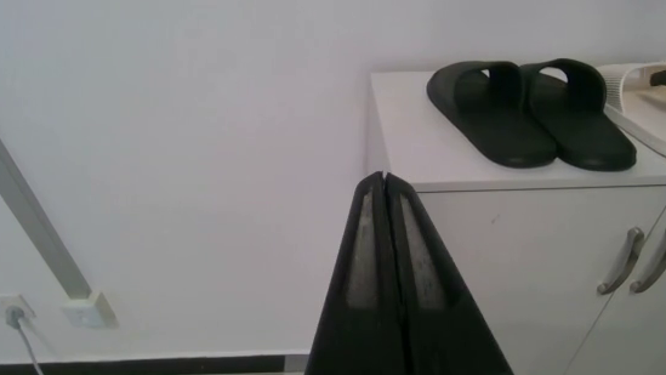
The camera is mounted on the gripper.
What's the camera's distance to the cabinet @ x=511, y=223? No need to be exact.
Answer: Around 28 centimeters.
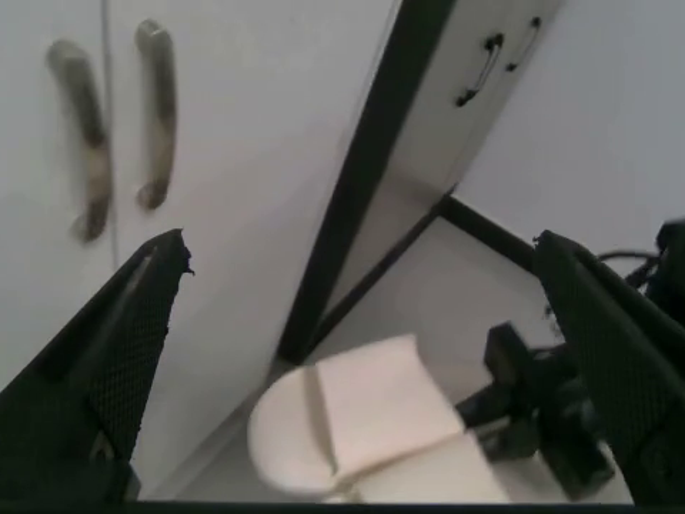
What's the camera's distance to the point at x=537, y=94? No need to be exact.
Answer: Around 104 centimeters.
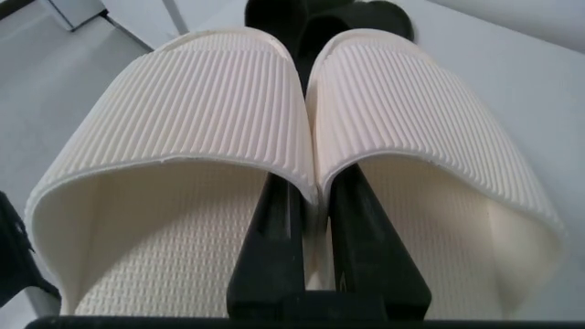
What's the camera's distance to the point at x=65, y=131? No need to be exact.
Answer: Around 122 centimeters.
